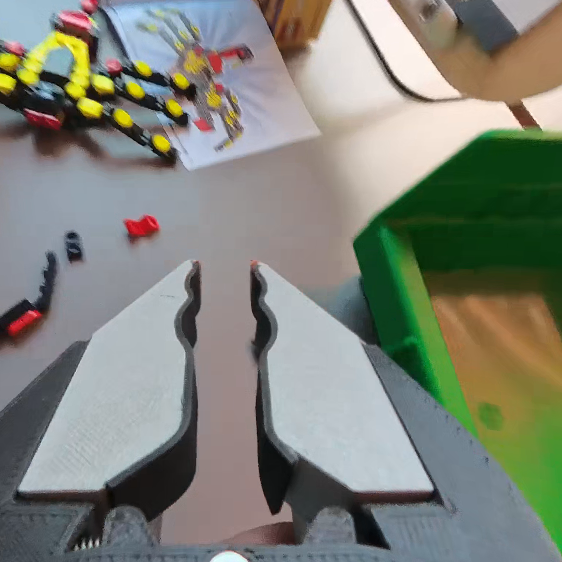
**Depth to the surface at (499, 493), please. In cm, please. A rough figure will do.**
7 cm.

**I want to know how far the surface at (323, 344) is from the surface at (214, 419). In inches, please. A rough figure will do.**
4 in.

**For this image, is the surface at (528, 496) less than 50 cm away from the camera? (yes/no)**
Yes.

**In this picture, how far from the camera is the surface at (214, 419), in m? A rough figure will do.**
0.18 m.

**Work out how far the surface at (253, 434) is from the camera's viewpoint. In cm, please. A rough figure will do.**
19 cm.

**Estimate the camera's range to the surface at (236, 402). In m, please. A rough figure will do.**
0.19 m.

